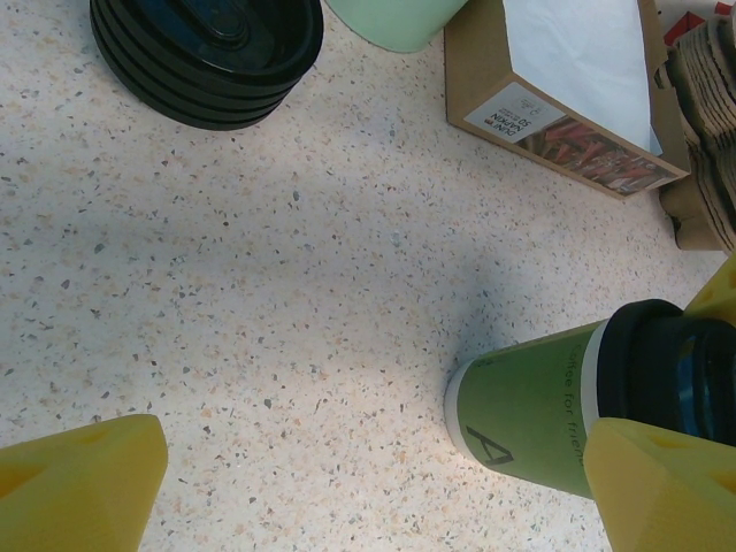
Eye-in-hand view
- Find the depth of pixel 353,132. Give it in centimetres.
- 26.7 cm.
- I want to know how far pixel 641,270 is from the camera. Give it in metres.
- 0.396 m.
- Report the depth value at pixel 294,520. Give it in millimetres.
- 196 mm.
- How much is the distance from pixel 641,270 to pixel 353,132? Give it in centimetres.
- 29.5 cm.
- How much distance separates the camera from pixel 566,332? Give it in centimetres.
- 20.4 cm.
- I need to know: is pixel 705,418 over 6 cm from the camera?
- Yes.
